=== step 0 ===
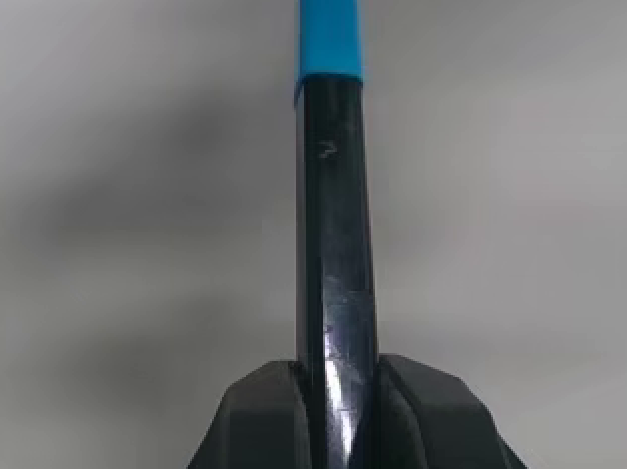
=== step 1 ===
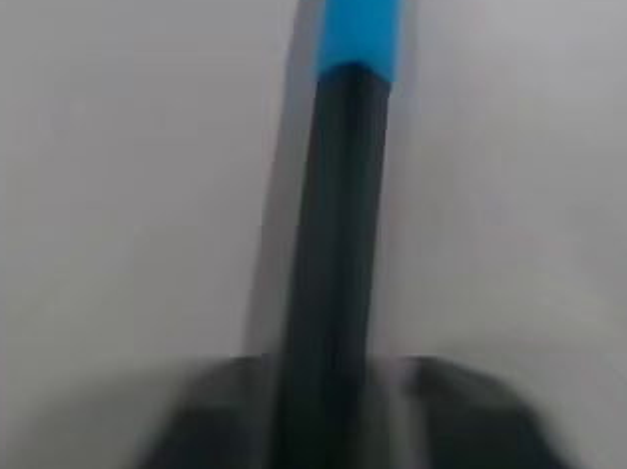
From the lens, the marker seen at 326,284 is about 97 mm away.
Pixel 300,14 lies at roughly 126 mm from the camera.
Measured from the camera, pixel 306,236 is 101 mm away.
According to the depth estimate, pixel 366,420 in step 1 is 103 mm from the camera.
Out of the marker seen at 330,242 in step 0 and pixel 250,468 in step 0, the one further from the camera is the marker seen at 330,242 in step 0.
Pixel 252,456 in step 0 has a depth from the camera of 70 mm.
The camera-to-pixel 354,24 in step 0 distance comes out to 118 mm.
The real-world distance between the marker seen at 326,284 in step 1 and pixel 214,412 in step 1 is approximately 27 mm.
